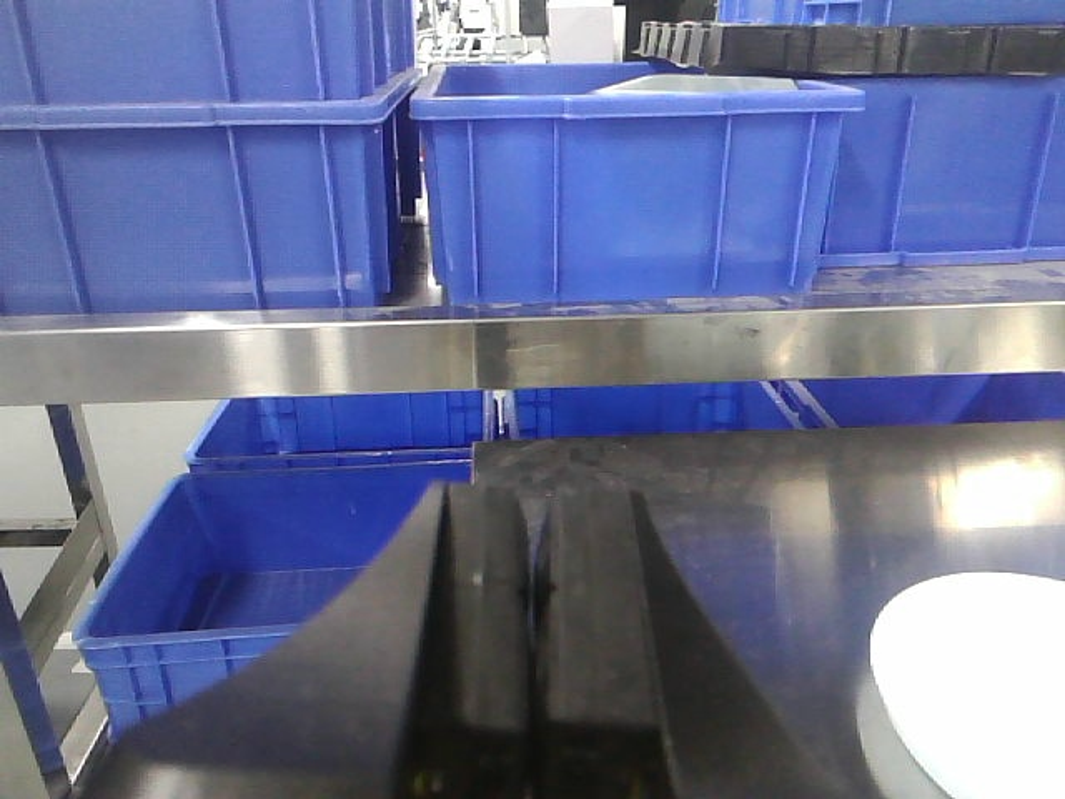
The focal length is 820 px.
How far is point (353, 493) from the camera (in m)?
1.214
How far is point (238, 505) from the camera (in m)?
1.211
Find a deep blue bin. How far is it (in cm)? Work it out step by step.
Location: (571, 195)
Edges: (429, 184), (830, 180)
Span in pixels = √((830 - 429)² + (184 - 180)²) = 401 px
Actual span ≈ 30.7 cm
Distance = focal length × actual span / span in pixels = 820 × 30.7 / 401 = 62.8 cm
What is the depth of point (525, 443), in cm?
67.4
